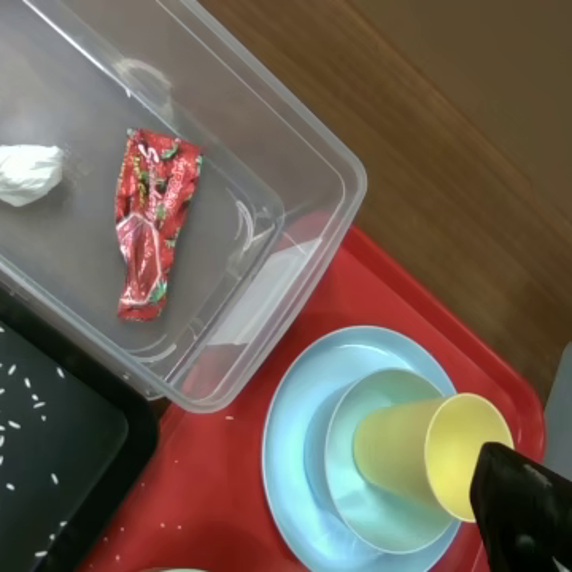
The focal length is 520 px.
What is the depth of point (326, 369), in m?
0.387
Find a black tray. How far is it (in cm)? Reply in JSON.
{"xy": [92, 442], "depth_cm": 31.9}
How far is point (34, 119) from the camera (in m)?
0.347
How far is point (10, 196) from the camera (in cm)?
31.3
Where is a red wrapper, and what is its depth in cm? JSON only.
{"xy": [159, 172], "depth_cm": 35.8}
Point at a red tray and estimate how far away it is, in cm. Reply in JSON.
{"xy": [191, 523], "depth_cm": 33.2}
